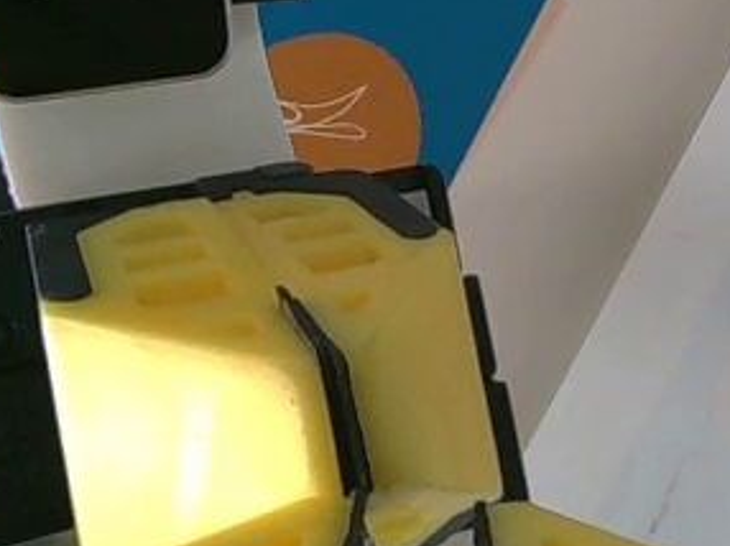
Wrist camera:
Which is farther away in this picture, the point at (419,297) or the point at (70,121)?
point at (70,121)
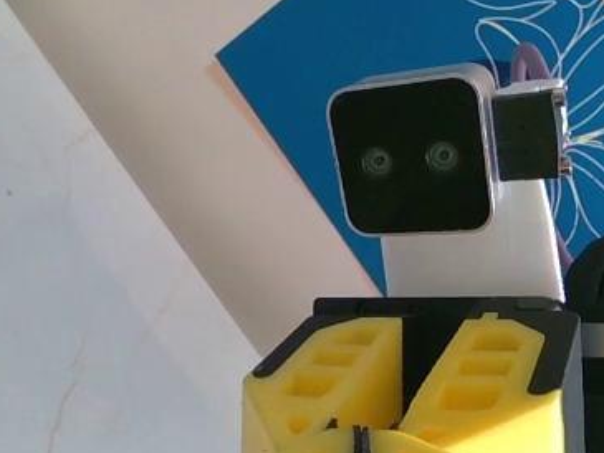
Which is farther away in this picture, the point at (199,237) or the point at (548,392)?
point at (199,237)
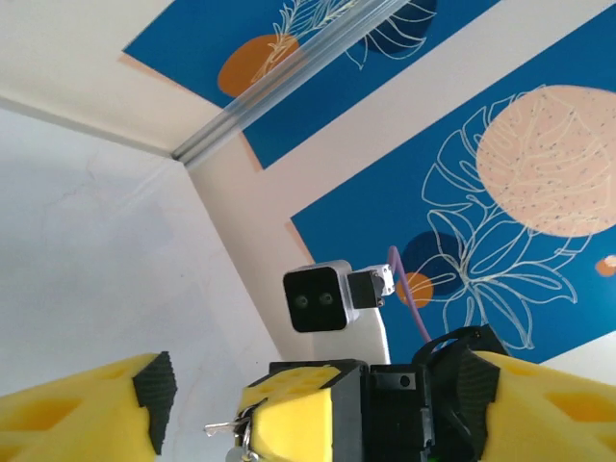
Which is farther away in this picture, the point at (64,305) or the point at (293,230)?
point at (293,230)
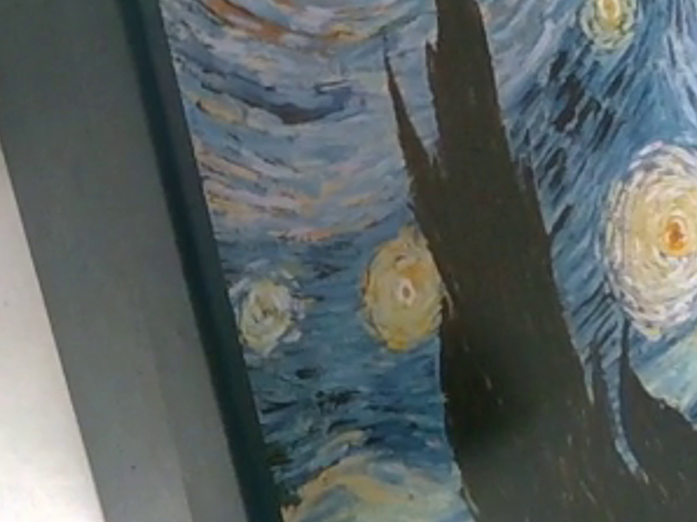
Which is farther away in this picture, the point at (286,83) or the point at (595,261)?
point at (595,261)
